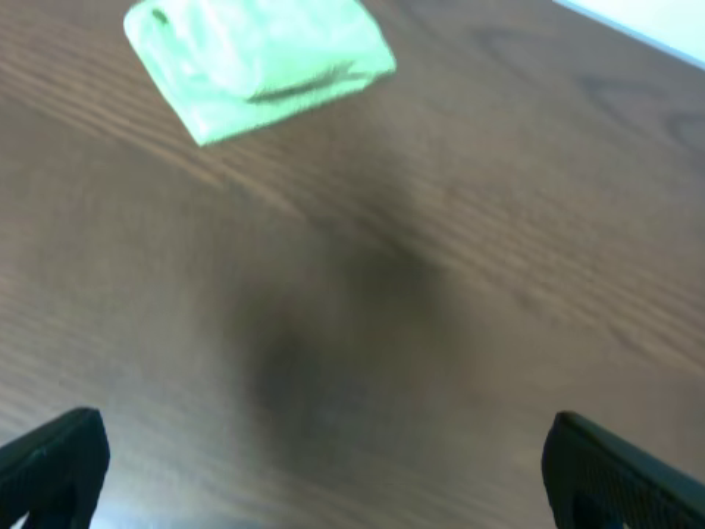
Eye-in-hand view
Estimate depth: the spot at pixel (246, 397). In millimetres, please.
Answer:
273 mm
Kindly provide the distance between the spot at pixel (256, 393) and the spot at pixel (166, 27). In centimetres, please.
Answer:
26 cm
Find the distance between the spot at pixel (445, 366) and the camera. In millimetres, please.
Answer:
316 mm
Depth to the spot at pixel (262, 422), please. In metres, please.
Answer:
0.27 m
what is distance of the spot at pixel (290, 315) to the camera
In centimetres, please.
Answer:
30 cm
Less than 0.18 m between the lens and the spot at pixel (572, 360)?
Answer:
no
